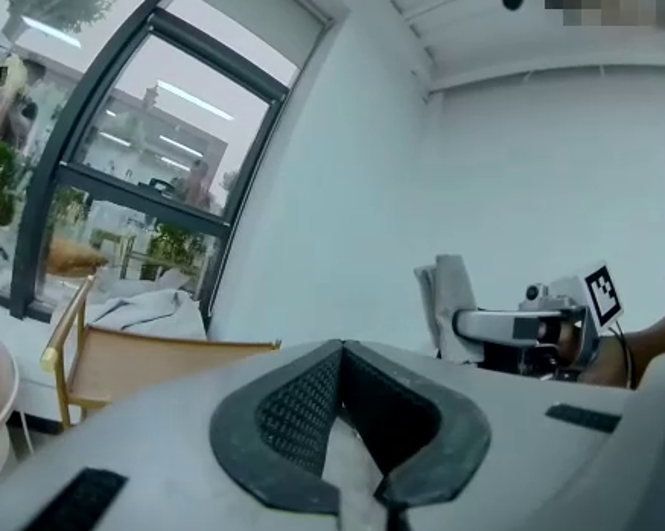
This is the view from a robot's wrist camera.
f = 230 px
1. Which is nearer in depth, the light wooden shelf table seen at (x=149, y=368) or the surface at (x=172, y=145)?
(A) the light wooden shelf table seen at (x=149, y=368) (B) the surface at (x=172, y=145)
A
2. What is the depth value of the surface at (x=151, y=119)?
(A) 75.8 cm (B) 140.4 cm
A
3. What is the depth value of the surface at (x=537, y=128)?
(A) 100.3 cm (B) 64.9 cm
A
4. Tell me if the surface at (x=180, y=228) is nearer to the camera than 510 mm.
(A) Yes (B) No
B
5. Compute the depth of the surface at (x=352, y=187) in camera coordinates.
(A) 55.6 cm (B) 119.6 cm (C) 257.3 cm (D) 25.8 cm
B
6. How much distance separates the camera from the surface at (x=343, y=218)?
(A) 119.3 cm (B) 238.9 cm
A
